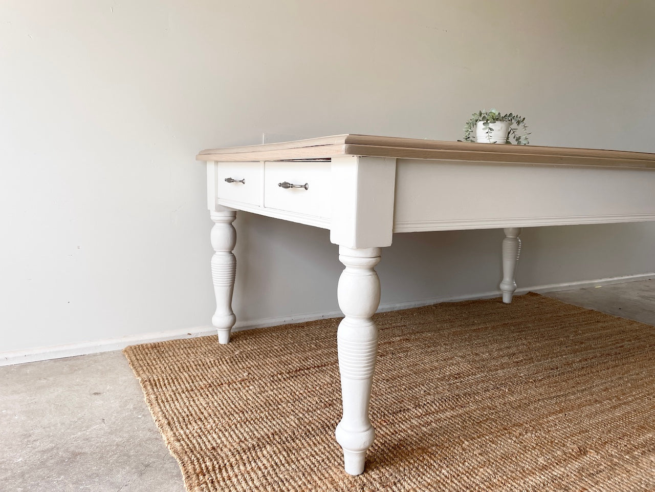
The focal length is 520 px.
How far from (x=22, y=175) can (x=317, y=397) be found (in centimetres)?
101

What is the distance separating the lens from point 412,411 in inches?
48.3

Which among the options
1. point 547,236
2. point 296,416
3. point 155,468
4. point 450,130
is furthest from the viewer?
point 547,236

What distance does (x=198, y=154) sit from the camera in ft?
5.34

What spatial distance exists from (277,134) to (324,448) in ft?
3.56

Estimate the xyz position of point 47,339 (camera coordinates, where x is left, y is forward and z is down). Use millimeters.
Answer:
(821, 1537, 273)

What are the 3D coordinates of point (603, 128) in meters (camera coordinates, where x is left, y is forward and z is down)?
(-1.36, 2.57, -0.58)

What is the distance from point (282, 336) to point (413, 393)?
56 centimetres

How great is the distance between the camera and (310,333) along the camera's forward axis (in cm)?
177

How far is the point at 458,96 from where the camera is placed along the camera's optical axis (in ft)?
6.98

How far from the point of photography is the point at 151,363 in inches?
59.0

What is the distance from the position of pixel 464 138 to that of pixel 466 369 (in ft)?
2.13

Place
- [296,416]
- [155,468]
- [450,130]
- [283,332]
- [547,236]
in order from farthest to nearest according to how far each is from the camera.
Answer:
[547,236]
[450,130]
[283,332]
[296,416]
[155,468]

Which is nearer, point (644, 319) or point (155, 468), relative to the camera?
point (155, 468)

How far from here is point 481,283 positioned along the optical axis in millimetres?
2350

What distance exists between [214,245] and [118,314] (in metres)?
0.37

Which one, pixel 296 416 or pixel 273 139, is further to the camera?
pixel 273 139

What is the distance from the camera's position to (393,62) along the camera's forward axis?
1956 mm

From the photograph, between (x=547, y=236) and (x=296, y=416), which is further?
(x=547, y=236)

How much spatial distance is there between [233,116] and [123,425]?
0.99m

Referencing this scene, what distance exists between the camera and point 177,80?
5.27 feet

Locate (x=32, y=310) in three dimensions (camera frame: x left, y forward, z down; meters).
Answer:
(0.85, 1.51, 0.19)

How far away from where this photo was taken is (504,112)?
2266 millimetres
